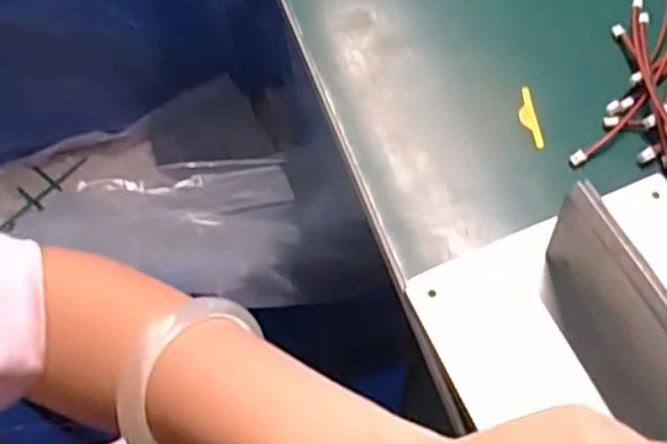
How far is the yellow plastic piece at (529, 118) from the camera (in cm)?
37.3
